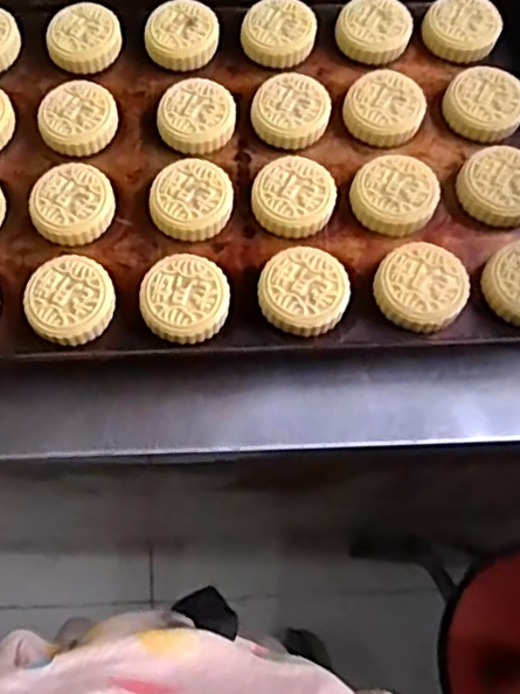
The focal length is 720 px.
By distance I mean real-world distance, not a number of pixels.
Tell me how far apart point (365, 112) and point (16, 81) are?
33.6 cm

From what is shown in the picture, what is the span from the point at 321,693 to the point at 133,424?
0.270m

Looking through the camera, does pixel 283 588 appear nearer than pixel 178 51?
No

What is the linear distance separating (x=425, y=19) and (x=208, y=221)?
0.317m

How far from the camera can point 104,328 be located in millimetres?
573

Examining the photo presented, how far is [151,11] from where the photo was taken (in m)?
0.679

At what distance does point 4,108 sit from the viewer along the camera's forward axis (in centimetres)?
62.3

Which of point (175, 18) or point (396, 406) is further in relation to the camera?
point (175, 18)

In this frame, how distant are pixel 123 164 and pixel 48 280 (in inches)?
5.69

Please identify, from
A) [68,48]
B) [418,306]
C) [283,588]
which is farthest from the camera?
[283,588]

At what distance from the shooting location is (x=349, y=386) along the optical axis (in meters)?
0.609

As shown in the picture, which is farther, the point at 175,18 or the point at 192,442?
the point at 175,18

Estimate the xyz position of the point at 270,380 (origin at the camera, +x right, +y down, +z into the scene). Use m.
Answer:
(0.008, 0.026, 0.607)

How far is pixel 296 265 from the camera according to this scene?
1.920 feet

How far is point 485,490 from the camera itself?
1.265 metres

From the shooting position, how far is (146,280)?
1.877ft

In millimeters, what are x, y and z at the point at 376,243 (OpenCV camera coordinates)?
(100, -90, 628)

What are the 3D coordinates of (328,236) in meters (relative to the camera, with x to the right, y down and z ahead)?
(0.059, -0.097, 0.627)

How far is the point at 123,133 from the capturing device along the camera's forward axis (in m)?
0.653

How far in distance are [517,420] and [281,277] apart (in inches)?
8.81

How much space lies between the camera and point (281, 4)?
0.685m

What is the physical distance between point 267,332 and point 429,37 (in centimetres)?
34.8

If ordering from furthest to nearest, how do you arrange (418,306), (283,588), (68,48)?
(283,588) > (68,48) > (418,306)
